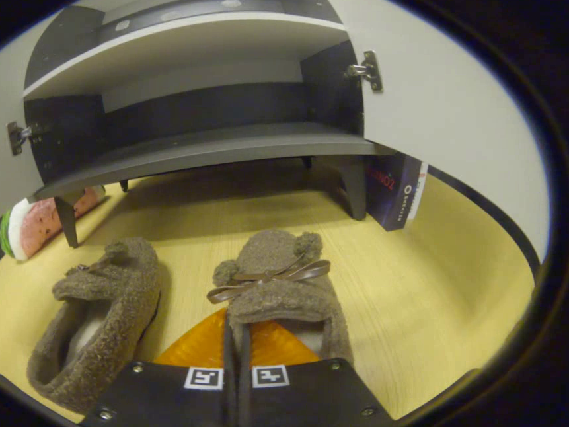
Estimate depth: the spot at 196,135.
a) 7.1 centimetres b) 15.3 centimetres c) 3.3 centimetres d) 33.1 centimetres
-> d
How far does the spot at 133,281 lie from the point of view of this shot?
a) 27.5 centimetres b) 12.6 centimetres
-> b
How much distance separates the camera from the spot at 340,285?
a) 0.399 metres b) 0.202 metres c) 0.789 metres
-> b
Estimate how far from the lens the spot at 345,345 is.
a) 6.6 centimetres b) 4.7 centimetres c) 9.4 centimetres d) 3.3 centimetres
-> c
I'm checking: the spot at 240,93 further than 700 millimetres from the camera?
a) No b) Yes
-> a
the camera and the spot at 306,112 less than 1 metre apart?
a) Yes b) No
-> a
